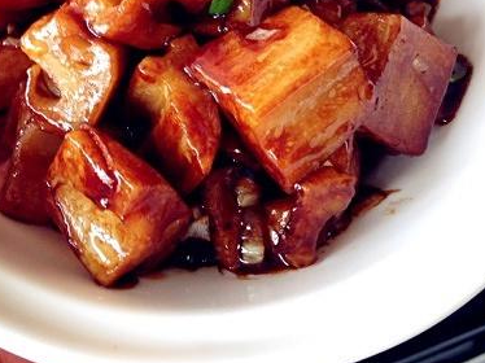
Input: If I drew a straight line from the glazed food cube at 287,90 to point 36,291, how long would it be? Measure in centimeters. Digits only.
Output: 5.9
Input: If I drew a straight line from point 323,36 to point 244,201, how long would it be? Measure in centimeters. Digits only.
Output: 3.8
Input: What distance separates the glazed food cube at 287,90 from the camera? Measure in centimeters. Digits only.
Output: 25.5
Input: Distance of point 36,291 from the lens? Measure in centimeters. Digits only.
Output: 25.2
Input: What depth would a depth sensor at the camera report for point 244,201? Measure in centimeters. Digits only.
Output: 27.1
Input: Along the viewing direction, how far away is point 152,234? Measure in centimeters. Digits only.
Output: 25.8
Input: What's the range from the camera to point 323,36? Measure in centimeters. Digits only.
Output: 25.8
